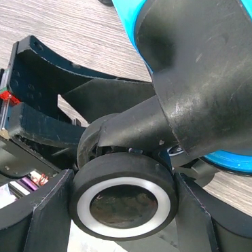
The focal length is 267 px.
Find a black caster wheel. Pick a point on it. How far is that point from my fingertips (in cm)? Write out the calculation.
Where the fingertips would meet: pixel (125, 179), depth ≈ 14.9 cm
Black caster wheel: pixel (123, 205), depth ≈ 12.9 cm
Forward = object depth - fingertip depth = 12.9 - 14.9 = -2.0 cm
Right of the fingertips ≈ 0.0 cm
Down from the fingertips ≈ 1.0 cm
Distance = √(forward² + right² + down²) = √((-2.0)² + 0.0² + 1.0²) = 2.2 cm
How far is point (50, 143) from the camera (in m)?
0.170
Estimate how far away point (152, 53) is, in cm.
11.4
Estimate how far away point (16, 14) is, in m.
0.500
